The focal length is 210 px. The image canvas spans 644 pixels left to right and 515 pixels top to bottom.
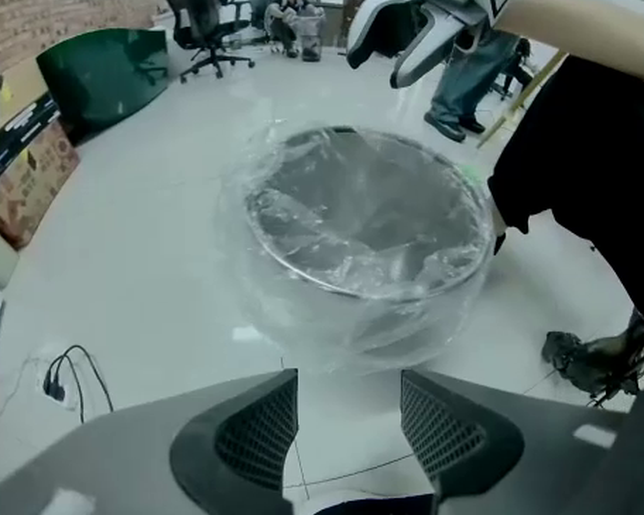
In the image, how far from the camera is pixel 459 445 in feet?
0.142

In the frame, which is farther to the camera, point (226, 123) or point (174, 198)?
point (226, 123)

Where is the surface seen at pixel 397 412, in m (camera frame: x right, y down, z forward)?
(0.133, 0.286, 0.318)

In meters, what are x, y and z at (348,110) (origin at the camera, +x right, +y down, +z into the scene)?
(0.121, -0.781, 1.010)

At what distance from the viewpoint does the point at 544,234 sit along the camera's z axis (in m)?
0.591

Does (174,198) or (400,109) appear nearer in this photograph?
(174,198)

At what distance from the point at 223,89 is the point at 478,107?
6.560 feet

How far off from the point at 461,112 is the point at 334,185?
1.184 meters

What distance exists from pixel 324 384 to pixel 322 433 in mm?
88

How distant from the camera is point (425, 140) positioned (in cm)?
87.8

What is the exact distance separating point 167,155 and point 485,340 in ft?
4.092

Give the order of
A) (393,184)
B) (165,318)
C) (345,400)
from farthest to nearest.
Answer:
1. (165,318)
2. (345,400)
3. (393,184)

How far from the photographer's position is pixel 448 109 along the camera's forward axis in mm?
900

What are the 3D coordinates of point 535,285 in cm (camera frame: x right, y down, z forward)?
(65.6, 7.8, 46.7)

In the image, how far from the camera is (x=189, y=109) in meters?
1.051

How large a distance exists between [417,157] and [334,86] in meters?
1.452

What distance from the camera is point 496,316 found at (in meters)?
0.417

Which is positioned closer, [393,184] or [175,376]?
[393,184]

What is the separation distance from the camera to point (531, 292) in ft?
1.486

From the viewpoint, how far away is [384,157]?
27.5cm

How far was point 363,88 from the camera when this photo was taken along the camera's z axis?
4.249 ft

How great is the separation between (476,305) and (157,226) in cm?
88.7

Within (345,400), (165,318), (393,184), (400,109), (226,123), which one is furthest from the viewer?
(400,109)
